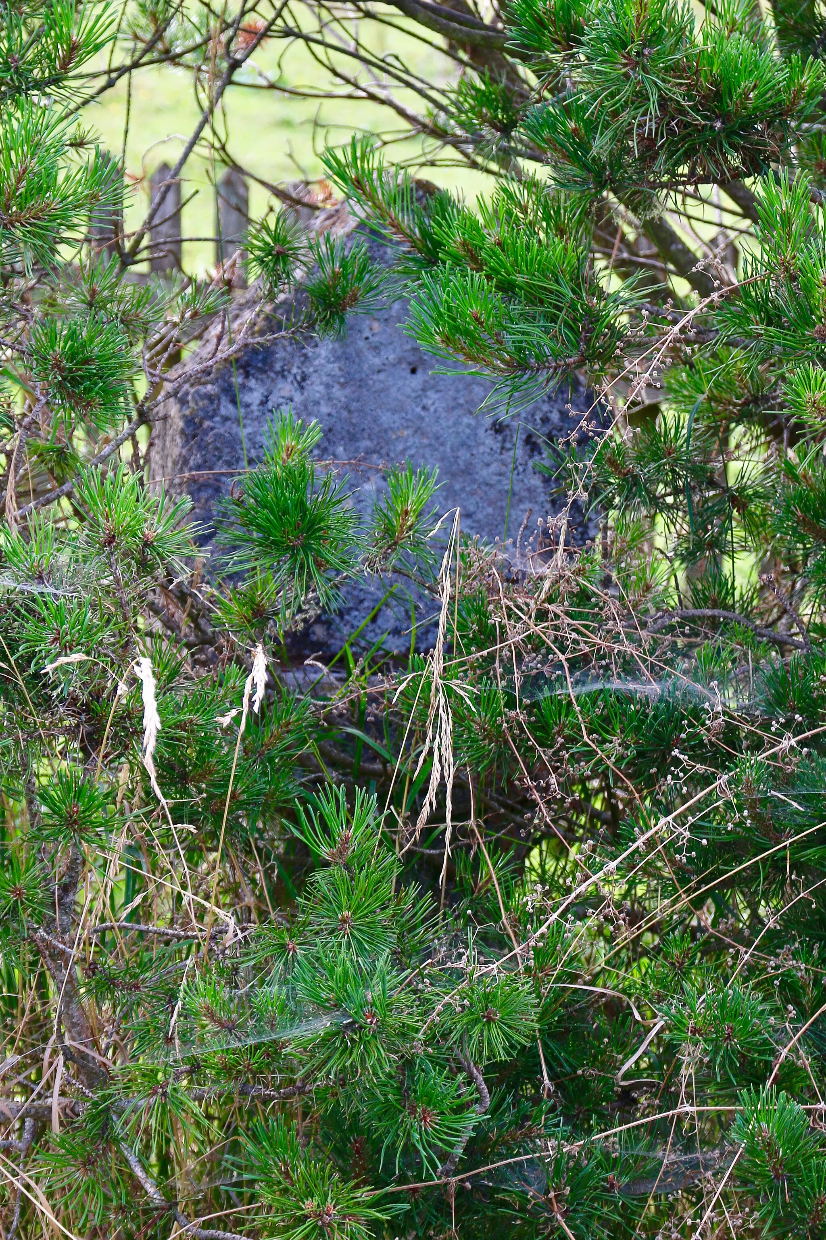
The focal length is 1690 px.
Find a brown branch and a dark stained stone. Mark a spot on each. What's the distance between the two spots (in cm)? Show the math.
Brown branch: pixel (723, 616), depth ≈ 218.3 cm
Dark stained stone: pixel (367, 439), depth ≈ 245.1 cm
Offset in the image plane ≈ 53.4 cm
Depth offset = 245.1 - 218.3 = 26.8 cm
Straight-line distance = sqrt(offset in the image plane^2 + depth offset^2) = sqrt(53.4^2 + 26.8^2) = 59.7 cm
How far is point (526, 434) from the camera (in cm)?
247.2
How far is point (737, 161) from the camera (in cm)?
199.7
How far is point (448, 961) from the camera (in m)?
1.986
